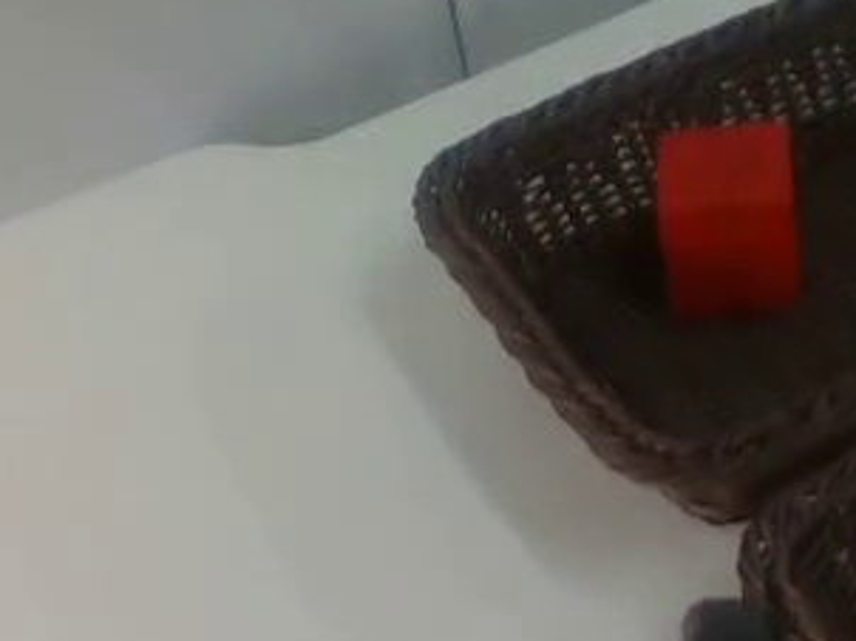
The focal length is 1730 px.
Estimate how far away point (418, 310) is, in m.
0.68
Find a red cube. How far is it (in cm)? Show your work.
Pixel: (724, 177)
Edge pixels: (719, 129), (735, 312)
Span in the image = sqrt((735 - 719)^2 + (312 - 129)^2) = 184 px
Physical span ≈ 6.8 cm
Distance from the camera = focal length * physical span / span in the image = 1730 * 6.8 / 184 = 63.9 cm
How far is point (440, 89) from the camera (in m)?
0.82
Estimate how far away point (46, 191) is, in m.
0.74
